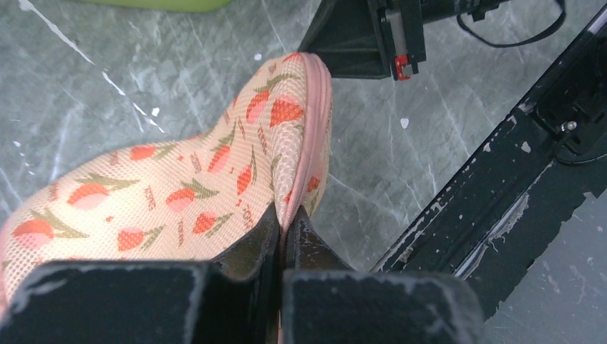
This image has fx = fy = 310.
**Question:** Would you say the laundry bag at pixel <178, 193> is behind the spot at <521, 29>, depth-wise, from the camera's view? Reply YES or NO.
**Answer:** NO

